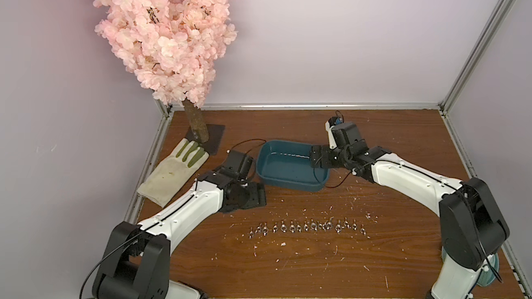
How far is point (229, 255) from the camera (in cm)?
85.9
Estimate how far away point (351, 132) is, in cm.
71.2
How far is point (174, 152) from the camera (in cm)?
109.2
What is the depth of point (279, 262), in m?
0.844
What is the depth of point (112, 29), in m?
0.690
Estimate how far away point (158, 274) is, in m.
0.437
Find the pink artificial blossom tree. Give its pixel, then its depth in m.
(170, 22), 0.730 m
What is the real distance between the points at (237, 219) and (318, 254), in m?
0.269
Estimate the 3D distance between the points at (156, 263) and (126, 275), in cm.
6.2
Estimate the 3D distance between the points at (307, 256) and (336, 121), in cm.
39.9
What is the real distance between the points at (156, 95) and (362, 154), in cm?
61.1
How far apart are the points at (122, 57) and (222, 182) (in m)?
0.400
